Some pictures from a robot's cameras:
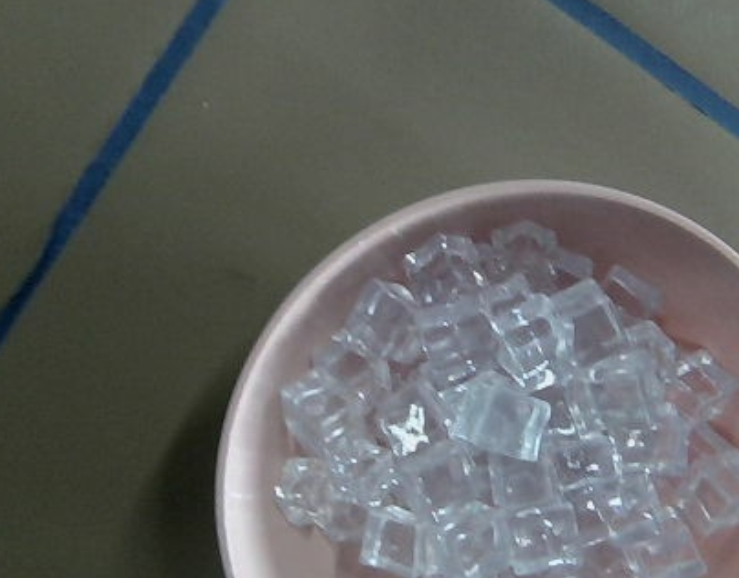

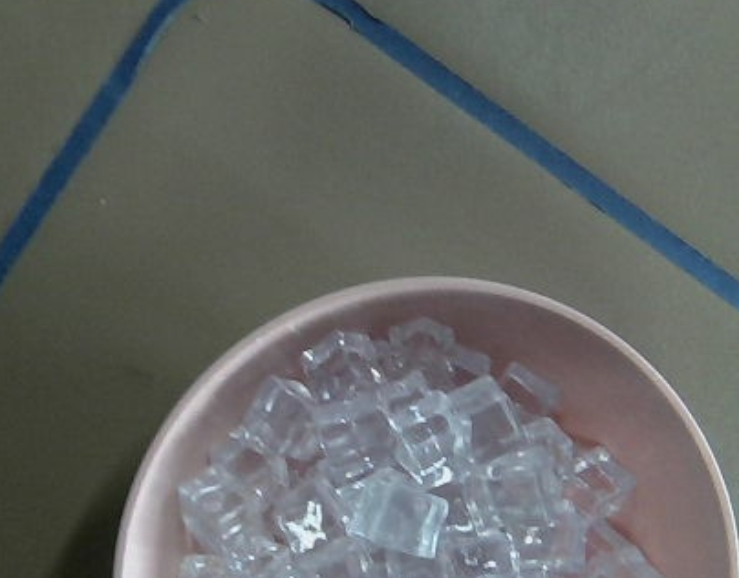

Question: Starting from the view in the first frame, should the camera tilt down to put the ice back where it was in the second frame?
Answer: no

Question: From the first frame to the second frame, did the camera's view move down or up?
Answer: up

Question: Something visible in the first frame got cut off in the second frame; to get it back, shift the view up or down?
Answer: down

